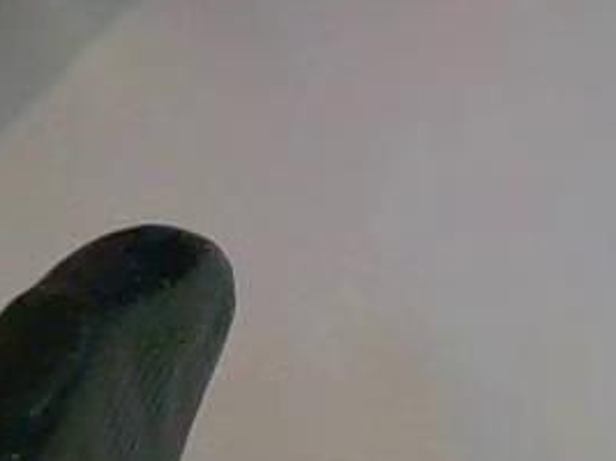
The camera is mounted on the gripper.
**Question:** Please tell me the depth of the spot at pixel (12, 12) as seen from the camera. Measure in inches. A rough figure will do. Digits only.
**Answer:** 30

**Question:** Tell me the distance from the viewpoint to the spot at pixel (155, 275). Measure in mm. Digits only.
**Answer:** 88

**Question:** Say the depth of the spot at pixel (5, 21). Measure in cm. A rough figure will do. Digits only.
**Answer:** 75

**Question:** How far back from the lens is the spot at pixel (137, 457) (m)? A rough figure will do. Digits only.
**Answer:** 0.08

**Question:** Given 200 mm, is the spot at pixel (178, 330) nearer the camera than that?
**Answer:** Yep

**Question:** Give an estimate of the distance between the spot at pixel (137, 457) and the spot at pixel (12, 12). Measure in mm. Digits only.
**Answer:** 738

